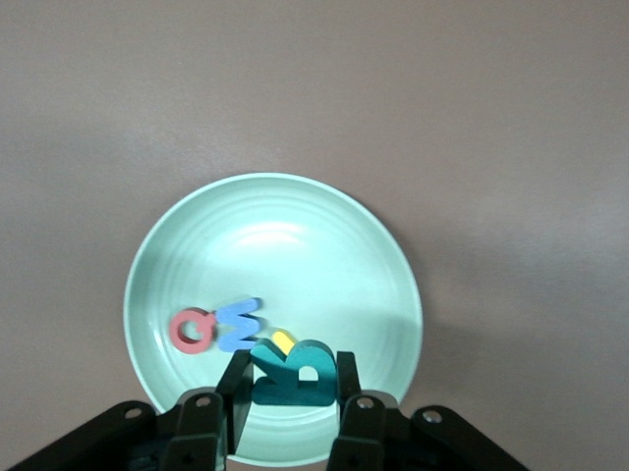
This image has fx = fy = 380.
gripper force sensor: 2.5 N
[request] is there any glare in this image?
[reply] Yes, a soft highlight on the plate
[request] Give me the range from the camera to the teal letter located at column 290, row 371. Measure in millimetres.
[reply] Maybe 143 mm.
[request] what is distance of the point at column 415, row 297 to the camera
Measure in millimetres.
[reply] 242 mm.
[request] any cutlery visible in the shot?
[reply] No, there's no cutlery in view.
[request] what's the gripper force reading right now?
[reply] 2.5 N
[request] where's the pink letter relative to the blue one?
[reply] The pink letter is right next to the blue one, on its left.
